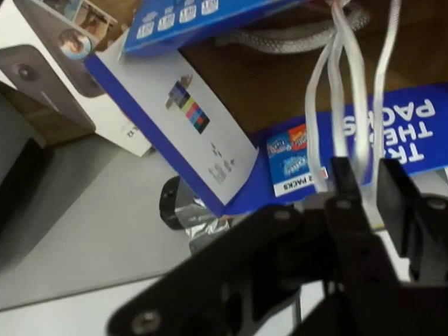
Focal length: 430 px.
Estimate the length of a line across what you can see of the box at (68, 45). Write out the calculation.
Physical size ≈ 12.2 cm
Endpoints: (38, 100), (92, 4)
Size in pixels = √((92 - 38)² + (100 - 4)²) = 110 px
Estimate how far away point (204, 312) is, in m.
0.086
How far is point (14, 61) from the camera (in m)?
0.439
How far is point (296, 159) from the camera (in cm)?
34.5
